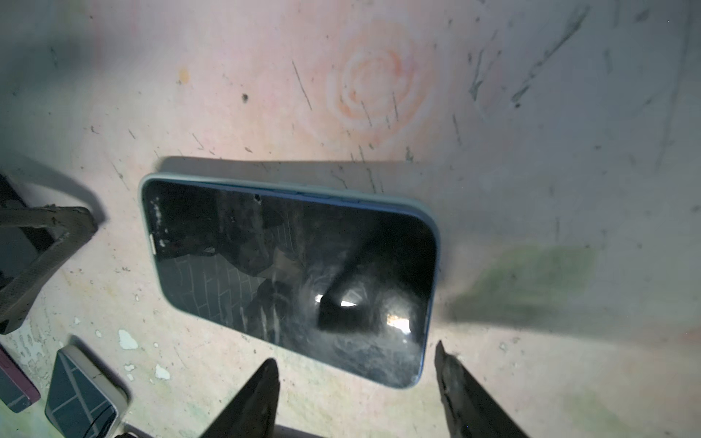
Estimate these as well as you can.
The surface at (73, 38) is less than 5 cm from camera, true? Nope.
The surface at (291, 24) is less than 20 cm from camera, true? Yep.
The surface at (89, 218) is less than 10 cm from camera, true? Nope.
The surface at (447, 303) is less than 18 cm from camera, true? Yep.
